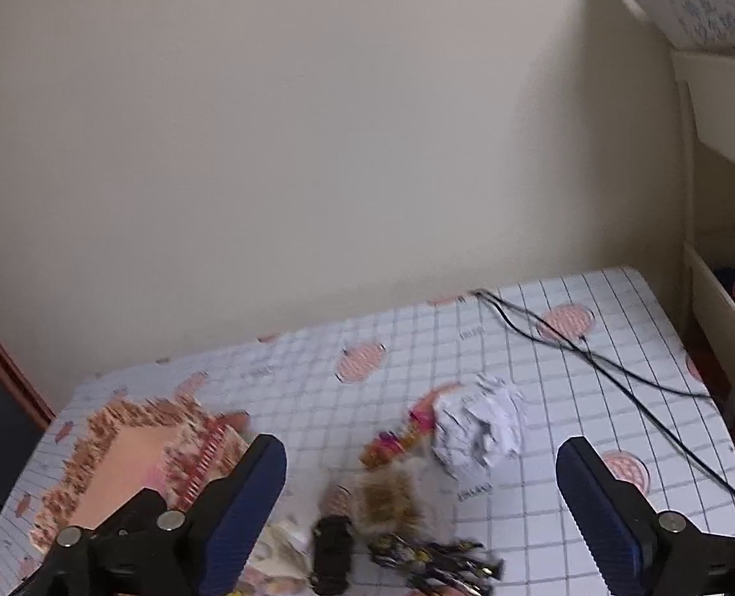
From the viewpoint of this shot, is the spot at x=533, y=330 under 30 centimetres away? Return a boolean. False
is the spot at x=198, y=396 closer than 40 centimetres to the camera
Return a boolean. False
Along the viewing direction, how far away is the spot at x=496, y=516? I'd estimate 27.1 centimetres.
Using depth, how far is the spot at x=646, y=519 from the spot at x=198, y=396? approx 62.6 centimetres
Is the separation between the spot at x=234, y=17 and the camera under 20 centimetres? Return a boolean. False
